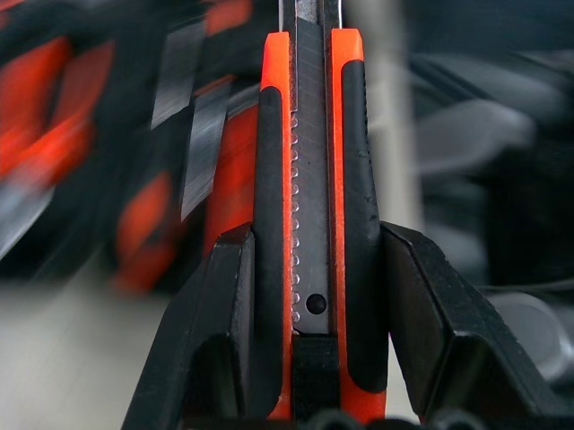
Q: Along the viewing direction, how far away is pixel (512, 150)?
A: Maybe 419mm.
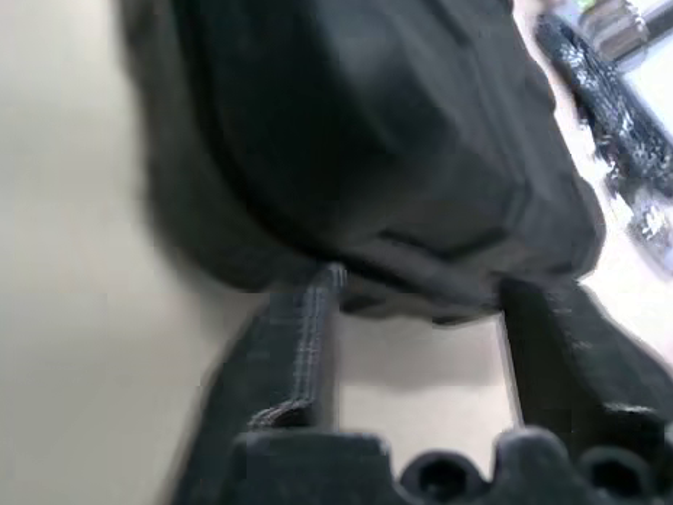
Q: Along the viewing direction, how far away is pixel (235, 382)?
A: Maybe 75mm.
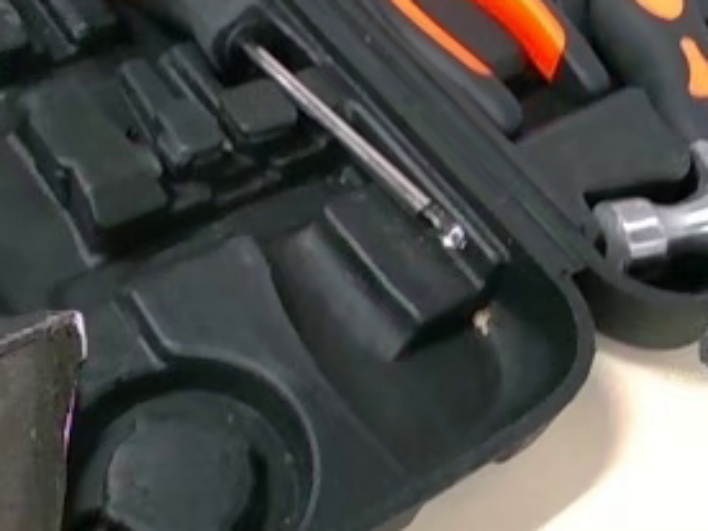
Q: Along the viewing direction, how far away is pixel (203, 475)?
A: Maybe 219mm.
